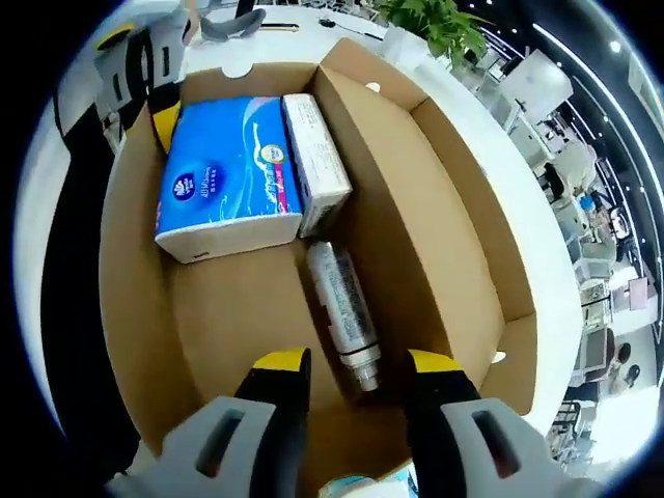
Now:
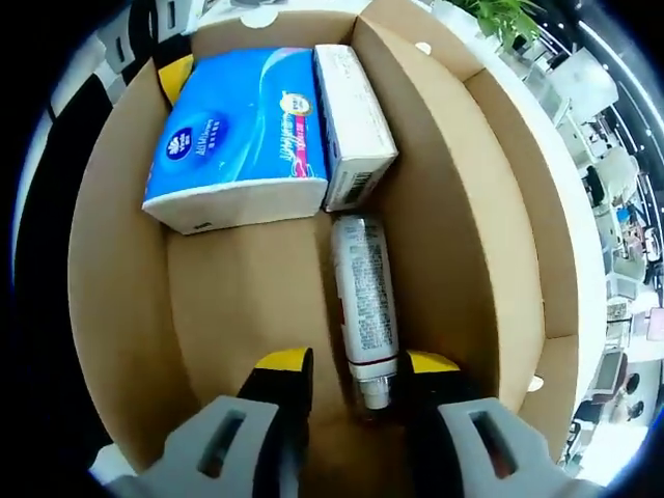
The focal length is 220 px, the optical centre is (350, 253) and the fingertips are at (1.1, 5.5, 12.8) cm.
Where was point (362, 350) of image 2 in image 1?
[349, 341]
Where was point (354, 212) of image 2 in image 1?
[323, 237]
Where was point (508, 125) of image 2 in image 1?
[449, 147]
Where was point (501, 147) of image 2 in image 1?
[444, 168]
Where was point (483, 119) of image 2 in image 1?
[428, 145]
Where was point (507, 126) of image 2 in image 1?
[448, 148]
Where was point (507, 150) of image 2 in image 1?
[450, 170]
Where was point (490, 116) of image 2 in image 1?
[434, 141]
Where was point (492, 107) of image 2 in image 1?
[435, 132]
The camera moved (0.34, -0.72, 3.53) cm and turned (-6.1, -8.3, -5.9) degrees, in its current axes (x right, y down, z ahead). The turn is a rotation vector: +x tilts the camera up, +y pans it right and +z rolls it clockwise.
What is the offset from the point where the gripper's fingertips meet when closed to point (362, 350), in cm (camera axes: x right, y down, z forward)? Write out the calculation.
In image 1: (349, 341)
Lens distortion: small
Corrected for the turn = (349, 341) rotated by (6.1, 8.3, 5.9) degrees = (373, 316)
Parallax in y = 316 - 350 = -34 px
Pixels from centre = 316 - 253 = 63 px
Depth = (focal length × move down - pixels from centre × move ahead) / parallax = (220 × (-0.72) - 63 × 3.53) / (-34) = (-158.4 - 222.39) / (-34) = -380.79 / (-34) = 11.2 cm
Right of the camera ≈ 0.7 cm
Down from the camera ≈ 5.3 cm
Offset = (right, down, depth) - fingertips = (0.7, 5.3, 11.2) - (1.1, 5.5, 12.8) = (-0.4, -0.2, -1.6) cm
Would closing now pinch that exact spot? yes
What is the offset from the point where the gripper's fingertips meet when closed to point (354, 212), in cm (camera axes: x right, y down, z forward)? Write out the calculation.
In image 1: (323, 237)
Lens distortion: small
Corrected for the turn = (323, 237) rotated by (6.1, 8.3, 5.9) degrees = (358, 212)
Parallax in x = 358 - 354 = 4 px, too small to triangulate
Depth by eye ≈ 14.8 cm
Right of the camera = (x - centre x) × depth / focal length = (354 - 350) × 14.8 / 220 = 0.3 cm
Down from the camera = (y - centre y) × depth / focal length = (212 - 253) × 14.8 / 220 = -2.8 cm
Offset = (right, down, depth) - fingertips = (0.3, -2.8, 14.8) - (1.1, 5.5, 12.8) = (-0.8, -8.3, 2.0) cm
Would closing now pinch that exact spot? no
